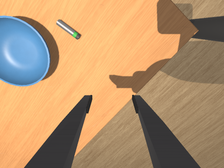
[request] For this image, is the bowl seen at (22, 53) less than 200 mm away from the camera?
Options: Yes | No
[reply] No
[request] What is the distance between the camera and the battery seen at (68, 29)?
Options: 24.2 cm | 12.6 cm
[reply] 24.2 cm
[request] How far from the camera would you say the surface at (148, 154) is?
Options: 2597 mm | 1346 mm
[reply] 1346 mm
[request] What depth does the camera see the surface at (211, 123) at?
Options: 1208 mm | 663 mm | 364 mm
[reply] 1208 mm
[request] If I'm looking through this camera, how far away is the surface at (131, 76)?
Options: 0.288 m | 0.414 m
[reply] 0.288 m
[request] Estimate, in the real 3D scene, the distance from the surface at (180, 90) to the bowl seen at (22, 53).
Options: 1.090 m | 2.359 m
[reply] 1.090 m
